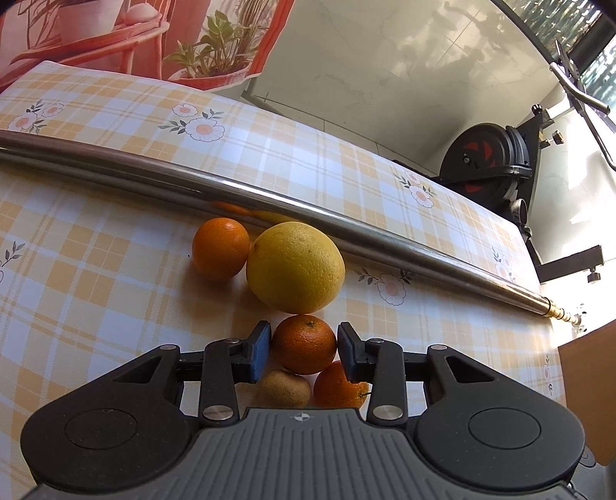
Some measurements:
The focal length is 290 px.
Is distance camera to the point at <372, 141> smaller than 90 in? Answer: Yep
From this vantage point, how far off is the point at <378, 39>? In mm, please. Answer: Depth: 885 mm.
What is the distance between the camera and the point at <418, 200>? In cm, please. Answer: It's 33.1 cm away.
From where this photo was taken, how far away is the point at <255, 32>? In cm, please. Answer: Roughly 68.9 cm from the viewpoint.
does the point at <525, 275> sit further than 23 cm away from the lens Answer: Yep
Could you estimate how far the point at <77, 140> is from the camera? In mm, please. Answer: Estimated at 181 mm.
